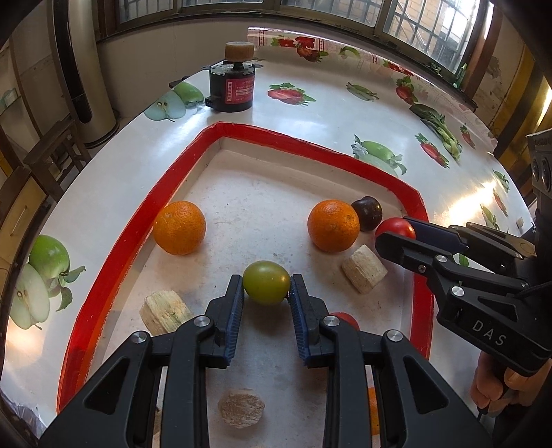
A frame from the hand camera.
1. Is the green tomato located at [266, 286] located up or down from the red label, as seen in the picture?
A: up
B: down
B
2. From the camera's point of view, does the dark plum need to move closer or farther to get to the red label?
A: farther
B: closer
A
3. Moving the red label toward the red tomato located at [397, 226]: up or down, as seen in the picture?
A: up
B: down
B
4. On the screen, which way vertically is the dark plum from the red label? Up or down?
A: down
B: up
A
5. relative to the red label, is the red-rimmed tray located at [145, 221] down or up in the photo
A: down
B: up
A
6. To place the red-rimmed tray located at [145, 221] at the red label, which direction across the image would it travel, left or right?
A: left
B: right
B
